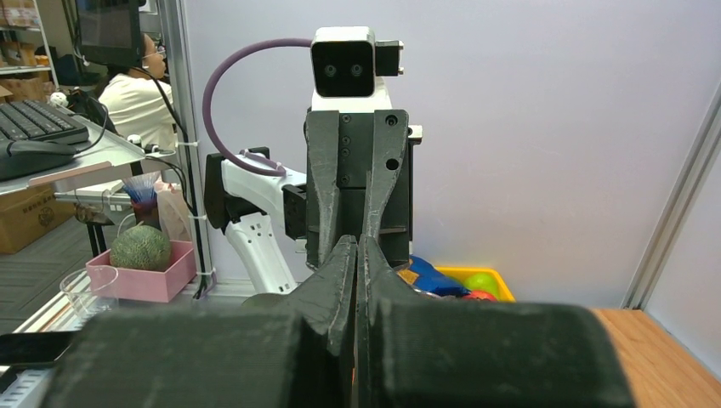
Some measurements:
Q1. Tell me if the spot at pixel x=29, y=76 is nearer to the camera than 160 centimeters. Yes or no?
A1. no

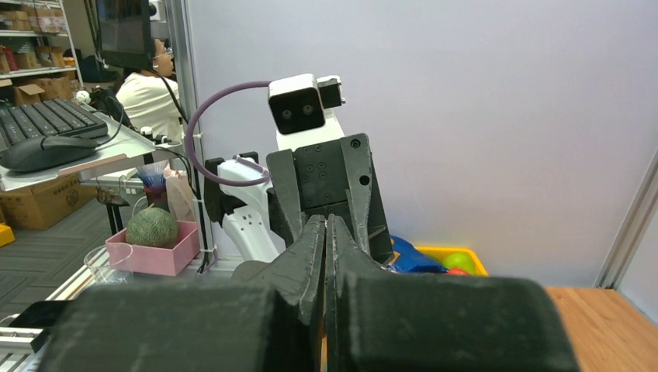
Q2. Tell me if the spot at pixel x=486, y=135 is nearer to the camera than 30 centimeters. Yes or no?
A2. no

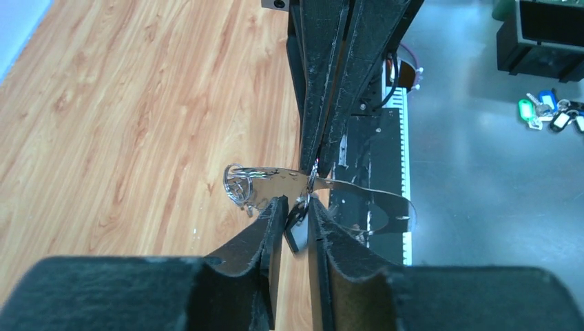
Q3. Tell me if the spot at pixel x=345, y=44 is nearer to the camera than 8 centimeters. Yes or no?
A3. no

